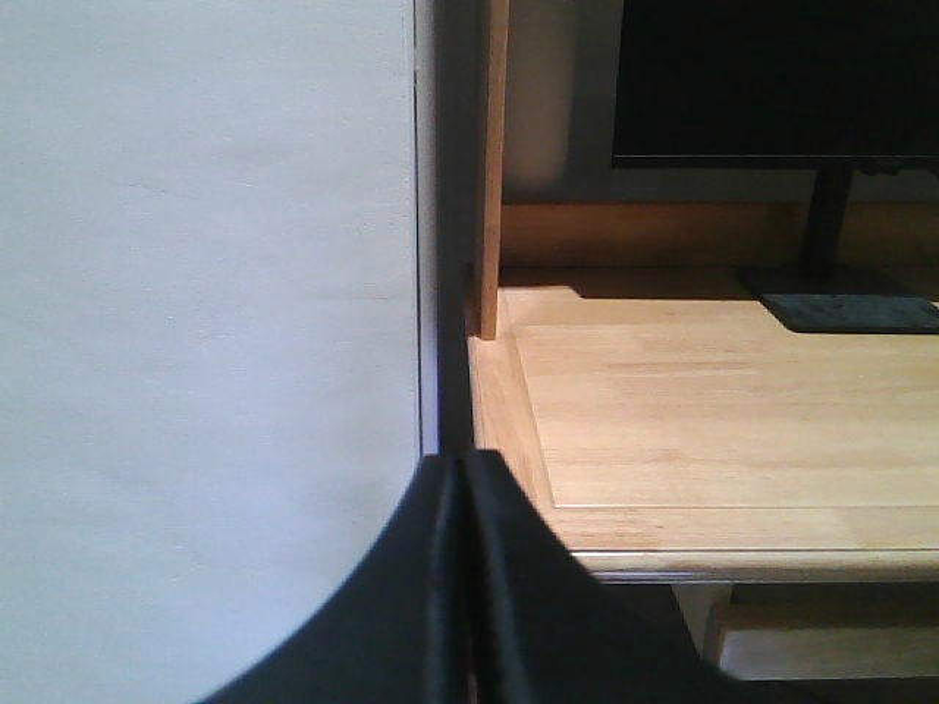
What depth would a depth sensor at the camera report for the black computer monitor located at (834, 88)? 27.1 in.
